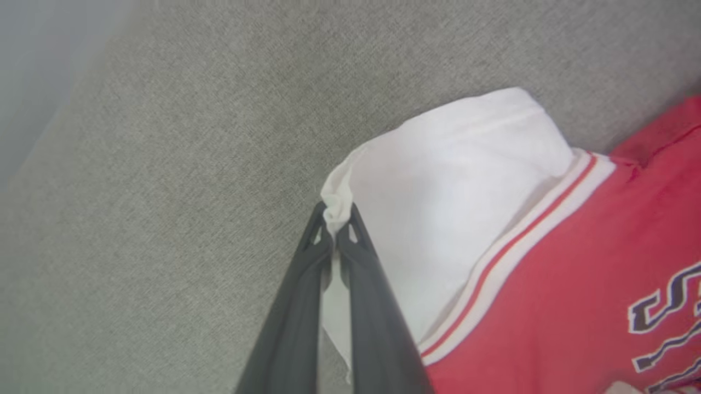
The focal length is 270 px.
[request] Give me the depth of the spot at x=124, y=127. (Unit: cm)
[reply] The spot at x=124, y=127 lies at roughly 15.3 centimeters from the camera.
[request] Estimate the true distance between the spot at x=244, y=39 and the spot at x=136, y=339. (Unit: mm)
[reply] Taking depth into account, the spot at x=244, y=39 and the spot at x=136, y=339 are 204 millimeters apart.
